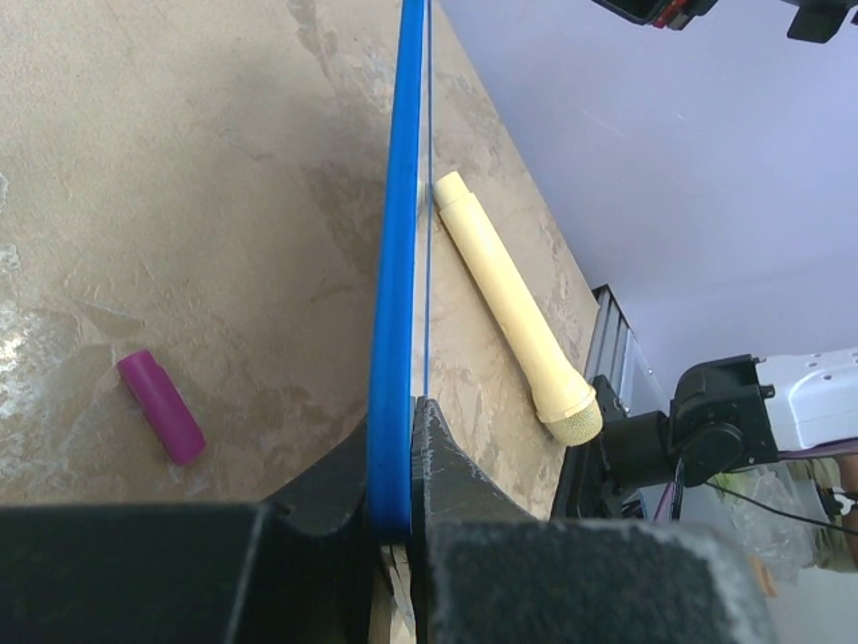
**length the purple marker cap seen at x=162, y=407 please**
Maybe 4.2cm.

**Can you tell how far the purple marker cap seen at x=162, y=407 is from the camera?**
That's 17.8cm.

